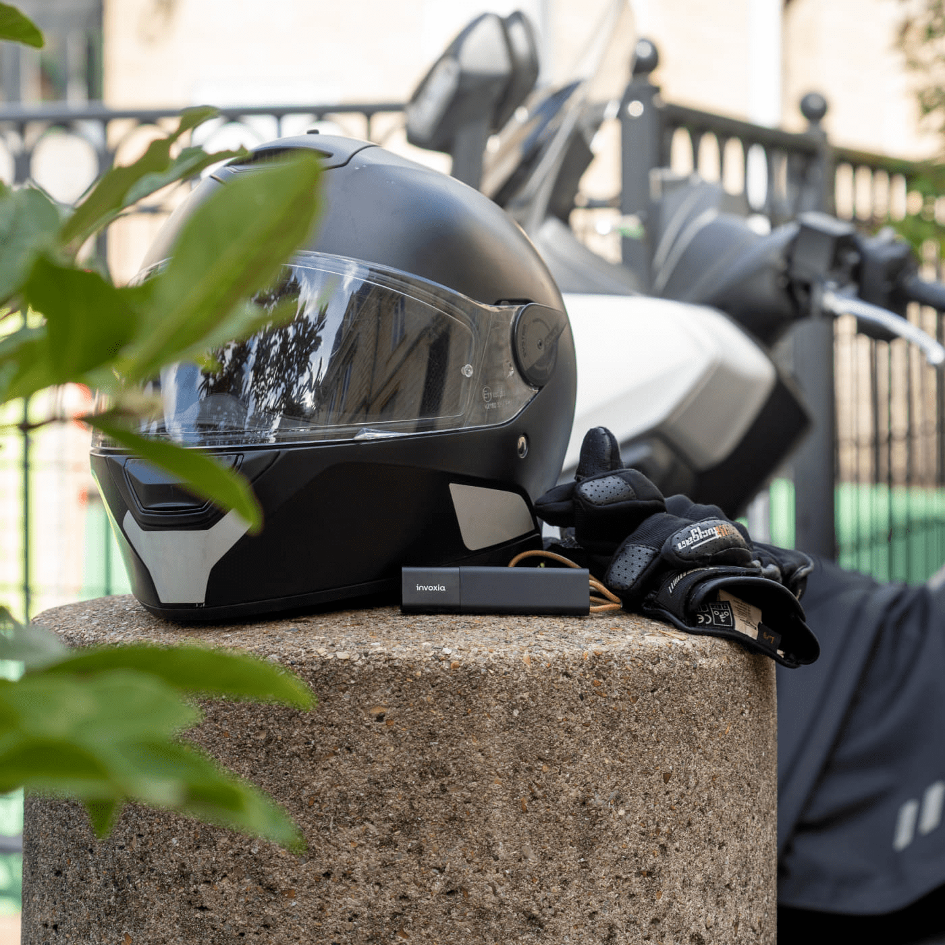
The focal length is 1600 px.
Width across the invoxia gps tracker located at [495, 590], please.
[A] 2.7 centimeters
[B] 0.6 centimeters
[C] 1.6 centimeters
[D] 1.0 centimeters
A
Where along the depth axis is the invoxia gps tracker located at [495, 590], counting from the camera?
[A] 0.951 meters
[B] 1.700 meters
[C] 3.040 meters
A
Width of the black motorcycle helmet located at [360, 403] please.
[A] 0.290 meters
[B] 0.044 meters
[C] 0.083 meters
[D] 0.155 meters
A
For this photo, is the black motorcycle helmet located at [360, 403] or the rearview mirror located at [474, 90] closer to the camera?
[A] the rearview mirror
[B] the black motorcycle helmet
B
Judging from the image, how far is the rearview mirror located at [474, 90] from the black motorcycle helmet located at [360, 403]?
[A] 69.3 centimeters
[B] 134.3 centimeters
A
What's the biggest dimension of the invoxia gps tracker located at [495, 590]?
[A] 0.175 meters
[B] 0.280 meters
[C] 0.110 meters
C
